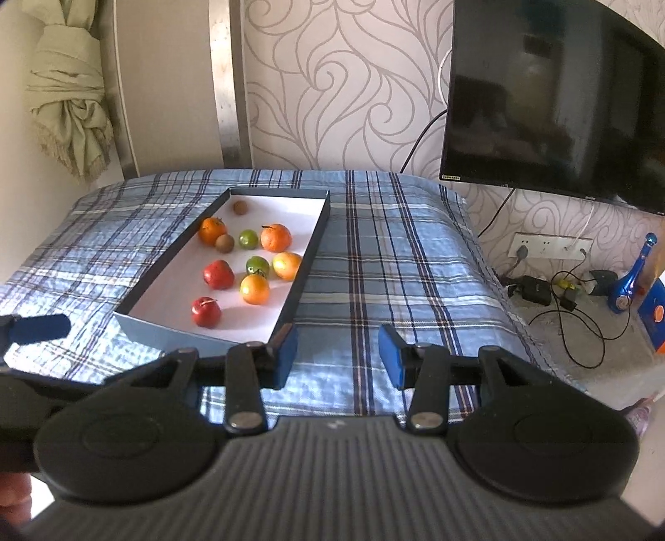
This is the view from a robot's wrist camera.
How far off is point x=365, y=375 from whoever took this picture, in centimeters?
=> 24.7
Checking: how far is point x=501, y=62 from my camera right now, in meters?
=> 0.466
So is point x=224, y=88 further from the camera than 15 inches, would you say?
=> Yes
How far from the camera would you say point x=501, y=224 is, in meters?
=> 0.781
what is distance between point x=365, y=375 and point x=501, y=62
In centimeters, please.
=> 61.8
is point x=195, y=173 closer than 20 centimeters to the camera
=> No
